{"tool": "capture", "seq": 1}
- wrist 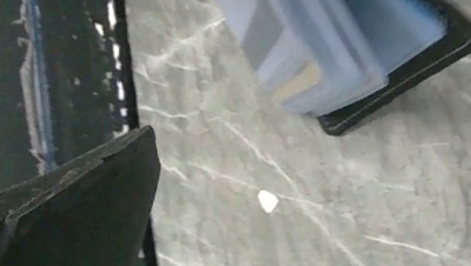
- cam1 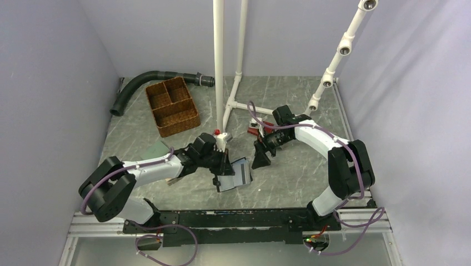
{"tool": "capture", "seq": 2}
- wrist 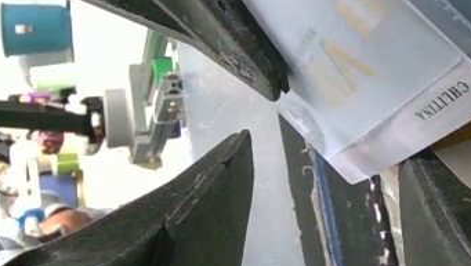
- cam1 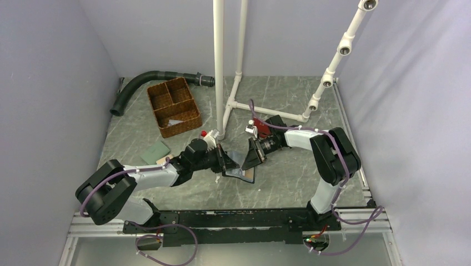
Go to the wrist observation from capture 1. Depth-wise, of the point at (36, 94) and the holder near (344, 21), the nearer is the holder near (344, 21).
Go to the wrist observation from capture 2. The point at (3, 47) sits 108.0 inches from the camera.
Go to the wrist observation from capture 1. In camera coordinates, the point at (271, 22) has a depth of 6.7 inches.
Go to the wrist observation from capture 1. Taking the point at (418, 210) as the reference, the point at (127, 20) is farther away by 3.6 inches.
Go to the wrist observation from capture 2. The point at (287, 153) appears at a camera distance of 16.3 inches.
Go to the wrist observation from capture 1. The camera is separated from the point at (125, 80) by 12.8 inches.
